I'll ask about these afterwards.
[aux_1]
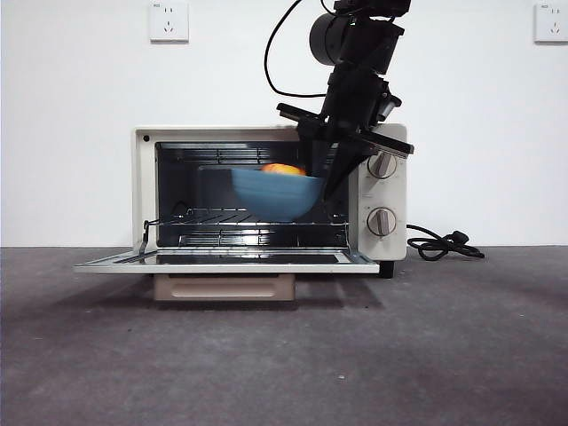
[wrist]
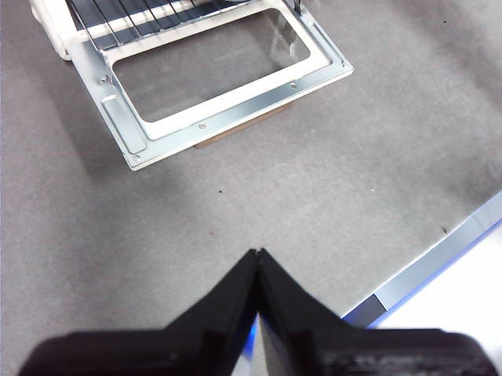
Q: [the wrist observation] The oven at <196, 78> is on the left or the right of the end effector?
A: Left
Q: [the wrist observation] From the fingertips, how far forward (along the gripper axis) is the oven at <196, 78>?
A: Approx. 36.5 cm
